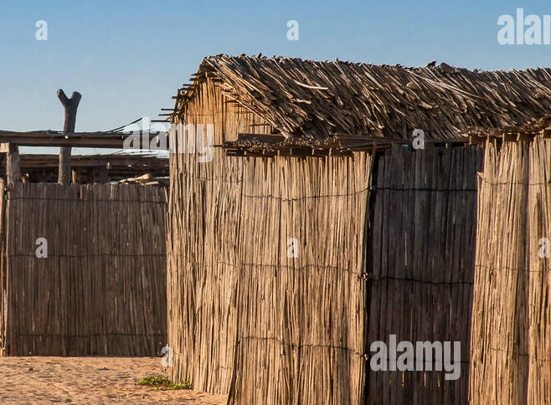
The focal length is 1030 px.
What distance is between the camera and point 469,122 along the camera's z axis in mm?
11329

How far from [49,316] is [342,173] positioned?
18.1 ft

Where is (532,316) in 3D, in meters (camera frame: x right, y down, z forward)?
(1.54, 0.69, 6.43)

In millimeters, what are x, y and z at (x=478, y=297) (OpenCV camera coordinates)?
(1316, 619, 6924)

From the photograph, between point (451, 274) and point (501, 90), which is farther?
point (501, 90)

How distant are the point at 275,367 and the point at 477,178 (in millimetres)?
2330

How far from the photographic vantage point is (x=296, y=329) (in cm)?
826

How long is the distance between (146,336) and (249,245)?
4.05 meters

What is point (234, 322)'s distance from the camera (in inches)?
365

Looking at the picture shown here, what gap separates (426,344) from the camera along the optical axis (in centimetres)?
762

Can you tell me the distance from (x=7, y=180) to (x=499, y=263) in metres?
7.55

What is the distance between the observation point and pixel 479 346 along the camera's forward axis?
6879 millimetres

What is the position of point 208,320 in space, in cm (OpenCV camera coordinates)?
(-65, 113, 988)

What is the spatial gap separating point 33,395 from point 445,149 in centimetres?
447

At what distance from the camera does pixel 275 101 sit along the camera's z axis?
10520 mm

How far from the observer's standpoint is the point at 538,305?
6.39 meters

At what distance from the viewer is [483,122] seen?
37.7 ft

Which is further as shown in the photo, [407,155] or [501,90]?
[501,90]

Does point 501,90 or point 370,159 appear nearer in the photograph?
point 370,159

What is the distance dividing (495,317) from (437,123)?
15.3ft

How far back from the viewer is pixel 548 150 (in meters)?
6.35

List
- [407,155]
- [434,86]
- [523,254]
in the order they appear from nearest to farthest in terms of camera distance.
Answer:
[523,254]
[407,155]
[434,86]

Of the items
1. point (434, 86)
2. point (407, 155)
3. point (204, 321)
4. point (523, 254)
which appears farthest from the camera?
point (434, 86)
